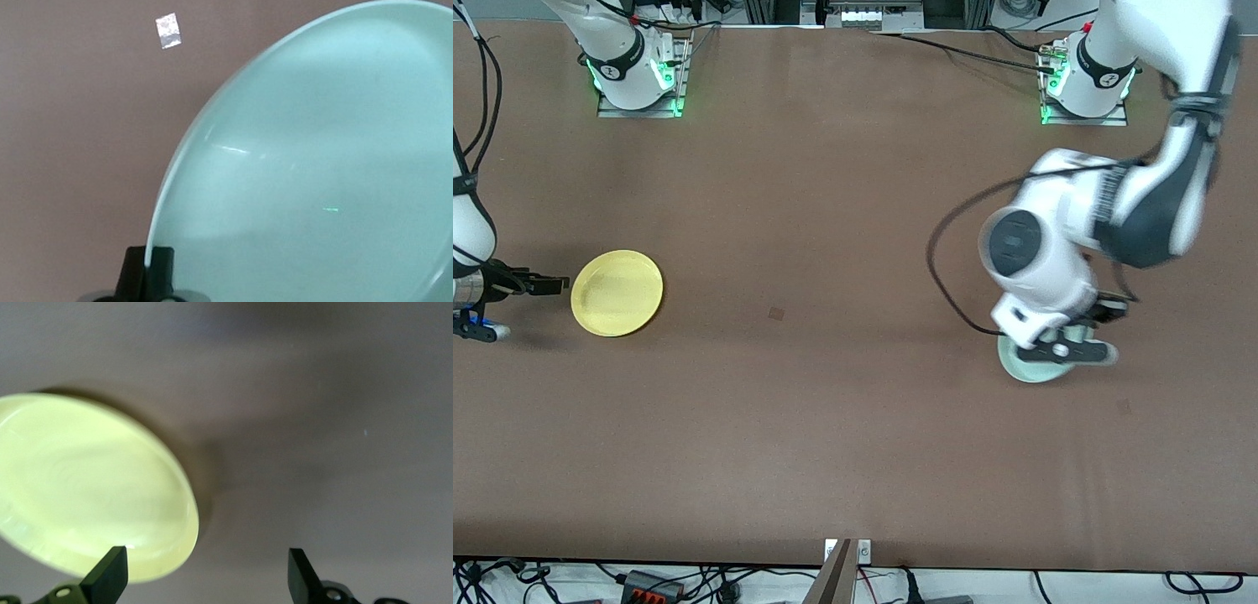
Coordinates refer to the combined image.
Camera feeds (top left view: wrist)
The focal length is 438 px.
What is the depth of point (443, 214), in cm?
19.5
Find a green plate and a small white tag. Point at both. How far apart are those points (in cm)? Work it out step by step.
Green plate: at (344, 181), depth ~ 17.5 cm
Small white tag: at (169, 30), depth ~ 41.7 cm
Offset in the image plane ~ 12.7 cm
Depth offset = 41.7 - 17.5 = 24.2 cm
Distance = sqrt(offset in the image plane**2 + depth offset**2) = sqrt(12.7**2 + 24.2**2) = 27.3 cm
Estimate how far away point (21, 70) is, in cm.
56.5
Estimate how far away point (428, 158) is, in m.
0.183
